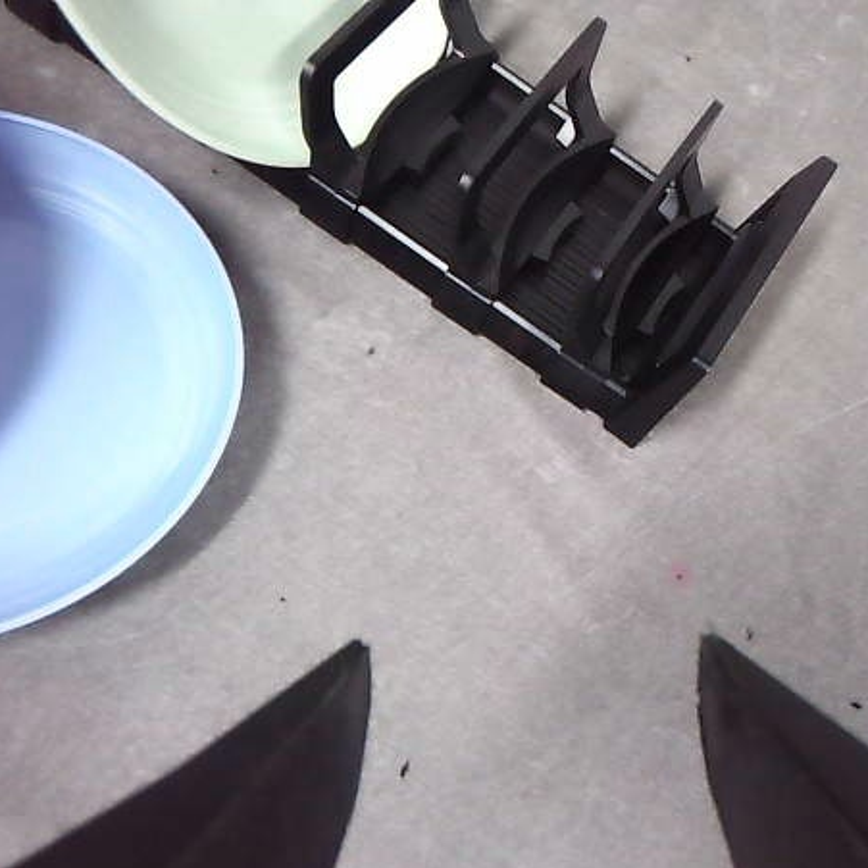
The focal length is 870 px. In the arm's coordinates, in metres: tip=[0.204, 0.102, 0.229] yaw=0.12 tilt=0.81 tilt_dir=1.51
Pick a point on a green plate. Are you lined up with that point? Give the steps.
Green plate: pixel (216, 66)
Spot straight below the gripper: (420, 774)
Error right in the image ~ -0.098 m
Error up in the image ~ 0.247 m
Image right, in the arm's axes = (cos(yaw), sin(yaw)) = (cos(0.12), sin(0.12)) = (0.993, 0.120)
Image up, in the arm's axes = (-sin(yaw), cos(yaw)) = (-0.120, 0.993)
Move = error right * image right + error up * image up = -0.098 * (0.993, 0.120) + 0.247 * (-0.120, 0.993) = (-0.127, 0.234) m
Goal = tip + move = (0.204, 0.102) + (-0.127, 0.234) = (0.077, 0.336) m
Length of the move = sqrt((-0.127)**2 + 0.234**2) = 0.266 m
Lined up (within 0.02 m)? 0.266 >= 0.02, so no
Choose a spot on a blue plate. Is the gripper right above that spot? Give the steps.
Blue plate: pixel (76, 370)
Spot straight below the gripper: (420, 774)
Error right in the image ~ -0.137 m
Error up in the image ~ 0.135 m
Image right, in the arm's axes = (cos(yaw), sin(yaw)) = (cos(0.12), sin(0.12)) = (0.993, 0.120)
Image up, in the arm's axes = (-sin(yaw), cos(yaw)) = (-0.120, 0.993)
Move = error right * image right + error up * image up = -0.137 * (0.993, 0.120) + 0.135 * (-0.120, 0.993) = (-0.152, 0.118) m
Goal = tip + move = (0.204, 0.102) + (-0.152, 0.118) = (0.052, 0.220) m
Length of the move = sqrt((-0.152)**2 + 0.118**2) = 0.192 m
Lined up (within 0.02 m)? 0.192 >= 0.02, so no
